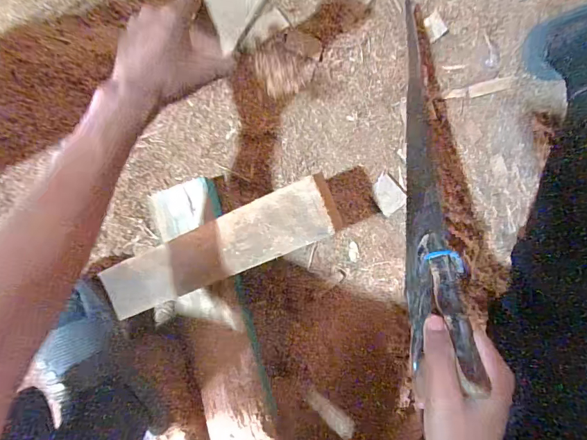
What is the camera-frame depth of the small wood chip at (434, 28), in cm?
56.7
